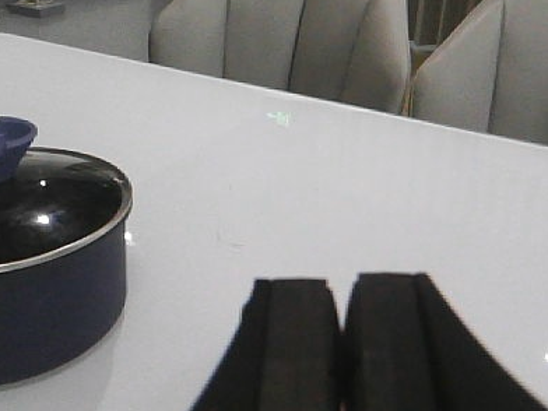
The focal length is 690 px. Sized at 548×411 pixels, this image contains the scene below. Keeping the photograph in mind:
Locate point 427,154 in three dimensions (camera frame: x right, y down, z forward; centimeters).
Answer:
(18.2, -6.0, 80.8)

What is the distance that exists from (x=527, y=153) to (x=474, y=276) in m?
0.310

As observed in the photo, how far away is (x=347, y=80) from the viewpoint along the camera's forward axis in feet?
3.961

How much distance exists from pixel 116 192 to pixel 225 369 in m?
0.411

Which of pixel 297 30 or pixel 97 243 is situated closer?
pixel 97 243

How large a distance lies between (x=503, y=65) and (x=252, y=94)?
0.450 meters

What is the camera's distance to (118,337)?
494 millimetres

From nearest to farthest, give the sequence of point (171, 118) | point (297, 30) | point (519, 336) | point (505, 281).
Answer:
1. point (519, 336)
2. point (505, 281)
3. point (171, 118)
4. point (297, 30)

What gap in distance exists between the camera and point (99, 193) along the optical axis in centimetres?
48.6

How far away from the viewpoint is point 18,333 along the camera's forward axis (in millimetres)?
425

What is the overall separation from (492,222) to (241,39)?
76.1 centimetres

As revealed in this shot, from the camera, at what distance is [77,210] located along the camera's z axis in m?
0.455

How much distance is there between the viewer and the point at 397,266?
23.25 inches

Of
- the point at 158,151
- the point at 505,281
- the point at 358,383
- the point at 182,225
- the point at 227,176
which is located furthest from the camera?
the point at 158,151

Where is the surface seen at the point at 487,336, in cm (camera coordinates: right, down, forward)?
(15.7, 9.6, 50.8)

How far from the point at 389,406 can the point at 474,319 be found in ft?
1.518

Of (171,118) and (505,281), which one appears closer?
(505,281)

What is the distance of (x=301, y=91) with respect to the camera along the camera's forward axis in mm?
1294

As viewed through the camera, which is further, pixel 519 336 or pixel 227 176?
pixel 227 176

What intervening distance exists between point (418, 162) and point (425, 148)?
0.046 meters

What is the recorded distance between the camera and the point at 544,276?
23.10 inches

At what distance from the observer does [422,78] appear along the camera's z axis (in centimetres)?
109.1

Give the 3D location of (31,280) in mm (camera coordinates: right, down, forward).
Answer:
(-137, 41, 410)
